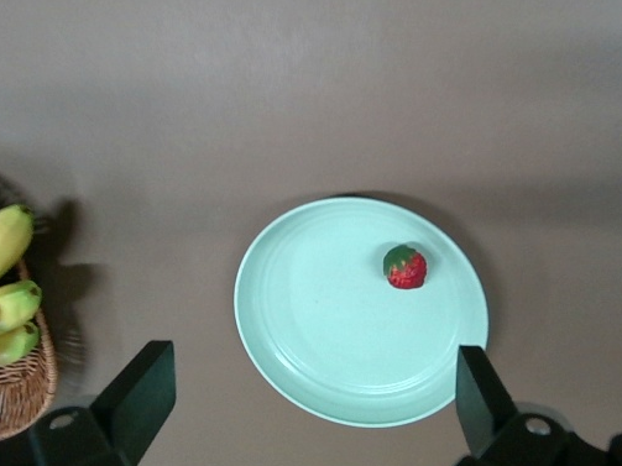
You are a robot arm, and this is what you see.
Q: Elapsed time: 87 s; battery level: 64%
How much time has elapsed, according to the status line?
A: The elapsed time is 87 seconds.
Q: How far is the plate near (319,323) from the end of the gripper fingers? A rough figure will do. Say it as you would aloud.
A: Twenty-four centimetres.
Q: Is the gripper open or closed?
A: Open
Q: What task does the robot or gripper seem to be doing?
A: Picking or placing fruit
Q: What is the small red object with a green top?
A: It is a strawberry.
